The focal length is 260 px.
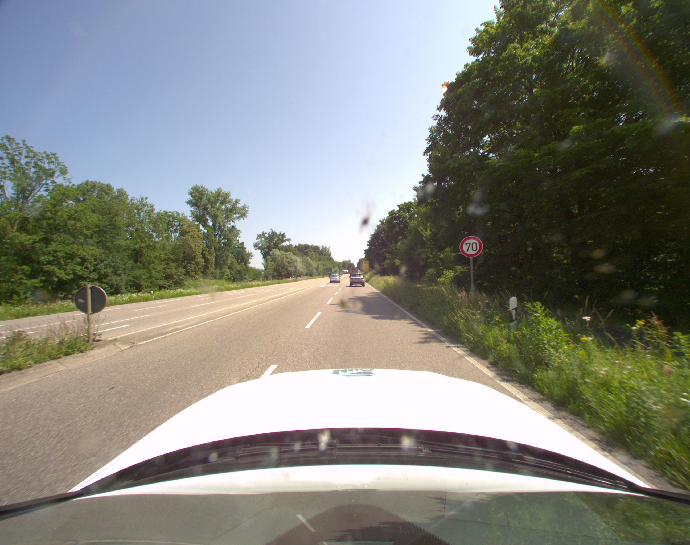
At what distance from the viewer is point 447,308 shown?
686cm

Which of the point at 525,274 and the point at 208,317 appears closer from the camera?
the point at 208,317

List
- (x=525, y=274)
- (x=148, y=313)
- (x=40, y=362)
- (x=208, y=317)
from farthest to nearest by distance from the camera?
(x=525, y=274), (x=148, y=313), (x=208, y=317), (x=40, y=362)

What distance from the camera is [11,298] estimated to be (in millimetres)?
23797

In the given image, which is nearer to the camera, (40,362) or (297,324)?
(40,362)

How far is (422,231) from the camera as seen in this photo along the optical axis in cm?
3656

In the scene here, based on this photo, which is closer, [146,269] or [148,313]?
[148,313]

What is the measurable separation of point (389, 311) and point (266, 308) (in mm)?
5850

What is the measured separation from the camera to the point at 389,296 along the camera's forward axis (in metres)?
17.0

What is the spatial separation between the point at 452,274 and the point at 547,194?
2118cm

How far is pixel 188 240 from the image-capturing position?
52.5 meters

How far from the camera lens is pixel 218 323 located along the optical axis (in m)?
8.65

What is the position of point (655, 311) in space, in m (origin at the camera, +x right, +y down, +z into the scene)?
(9.02, 1.17, 7.62)

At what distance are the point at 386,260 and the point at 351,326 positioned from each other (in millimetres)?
64609

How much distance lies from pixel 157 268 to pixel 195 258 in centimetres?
1583

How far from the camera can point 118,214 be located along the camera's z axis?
109 ft

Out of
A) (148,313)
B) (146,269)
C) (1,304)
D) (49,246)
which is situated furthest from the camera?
(146,269)

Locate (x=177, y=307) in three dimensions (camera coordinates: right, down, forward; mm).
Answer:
(-11061, 2319, 16592)

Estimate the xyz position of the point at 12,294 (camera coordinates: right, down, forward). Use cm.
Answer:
(-3152, 216, 2411)

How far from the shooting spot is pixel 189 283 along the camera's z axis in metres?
49.2

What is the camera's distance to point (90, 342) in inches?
210

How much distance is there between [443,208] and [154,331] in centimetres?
1233

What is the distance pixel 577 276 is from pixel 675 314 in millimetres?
4086
